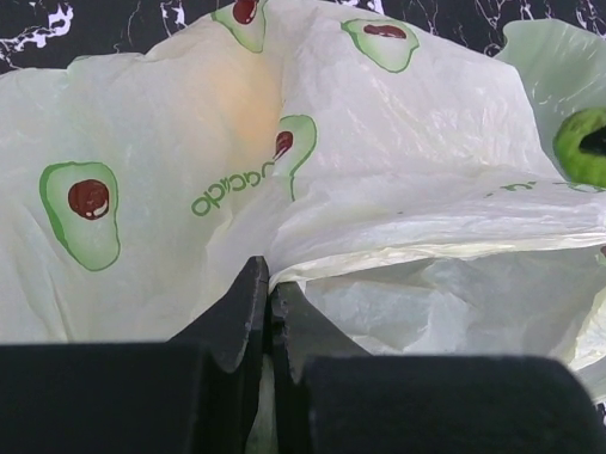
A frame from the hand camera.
### farther from camera: pixel (98, 427) or pixel (129, 143)?
A. pixel (129, 143)
B. pixel (98, 427)
A

### the depth at pixel (101, 94)?
A. 95 cm
B. 32 cm
C. 162 cm
D. 55 cm
B

### Which is nearest the camera out of pixel (130, 31) and pixel (114, 313)?
A. pixel (114, 313)
B. pixel (130, 31)
A

